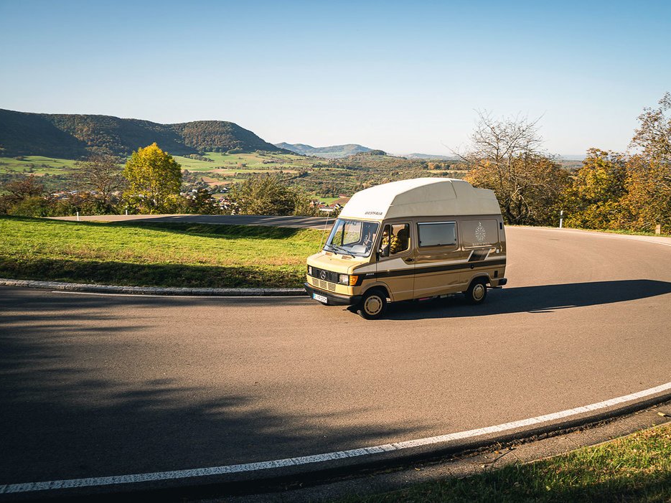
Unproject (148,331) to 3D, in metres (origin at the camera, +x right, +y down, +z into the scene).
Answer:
(-3.22, 1.38, 7.66)

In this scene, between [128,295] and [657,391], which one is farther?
[128,295]

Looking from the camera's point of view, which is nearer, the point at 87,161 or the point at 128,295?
the point at 128,295

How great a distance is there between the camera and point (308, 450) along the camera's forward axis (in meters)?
4.18

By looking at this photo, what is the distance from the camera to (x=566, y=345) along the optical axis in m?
7.27

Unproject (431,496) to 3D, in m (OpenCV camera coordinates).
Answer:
(0.75, 1.91, 3.41)

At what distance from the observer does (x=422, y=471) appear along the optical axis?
12.9 ft

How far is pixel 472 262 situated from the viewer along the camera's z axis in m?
10.0

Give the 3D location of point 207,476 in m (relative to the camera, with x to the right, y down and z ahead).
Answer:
(-1.09, 1.90, 3.76)

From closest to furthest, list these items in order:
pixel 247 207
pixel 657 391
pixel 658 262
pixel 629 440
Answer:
pixel 629 440, pixel 657 391, pixel 658 262, pixel 247 207

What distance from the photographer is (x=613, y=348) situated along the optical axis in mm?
7158

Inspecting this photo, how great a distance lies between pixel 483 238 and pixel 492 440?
6.51 metres

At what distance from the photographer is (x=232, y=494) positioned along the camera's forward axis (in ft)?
11.9

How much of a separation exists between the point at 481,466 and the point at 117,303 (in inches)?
319

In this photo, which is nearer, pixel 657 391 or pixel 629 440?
pixel 629 440

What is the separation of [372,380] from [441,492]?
7.86ft

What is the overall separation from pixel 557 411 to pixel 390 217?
16.1 ft

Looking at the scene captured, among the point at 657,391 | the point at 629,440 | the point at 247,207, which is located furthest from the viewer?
the point at 247,207

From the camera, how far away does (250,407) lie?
5044 mm

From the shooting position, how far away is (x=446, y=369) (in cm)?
624

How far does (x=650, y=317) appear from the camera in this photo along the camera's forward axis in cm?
900

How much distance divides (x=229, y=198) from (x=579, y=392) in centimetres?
5752

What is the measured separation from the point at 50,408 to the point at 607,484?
551 cm
